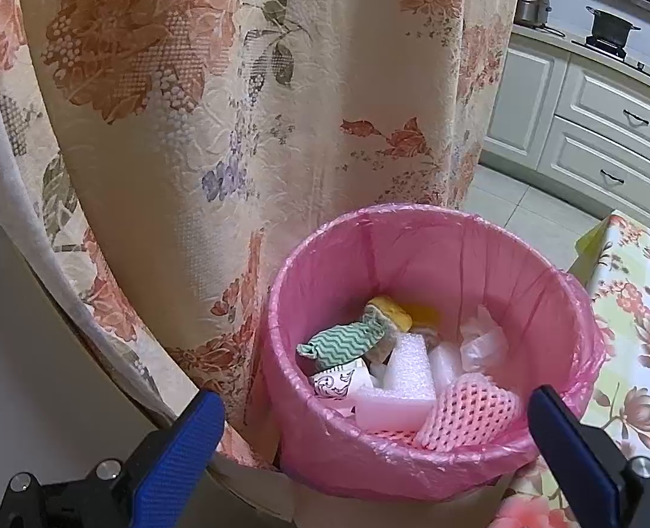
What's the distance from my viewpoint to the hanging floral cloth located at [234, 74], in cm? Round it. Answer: about 17 centimeters
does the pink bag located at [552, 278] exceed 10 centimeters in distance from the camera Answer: yes
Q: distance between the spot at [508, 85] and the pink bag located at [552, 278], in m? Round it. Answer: about 1.60 meters
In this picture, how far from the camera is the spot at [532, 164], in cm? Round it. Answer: about 158 centimeters
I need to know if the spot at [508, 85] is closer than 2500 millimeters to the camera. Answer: yes
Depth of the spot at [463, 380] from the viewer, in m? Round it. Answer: about 0.29 meters
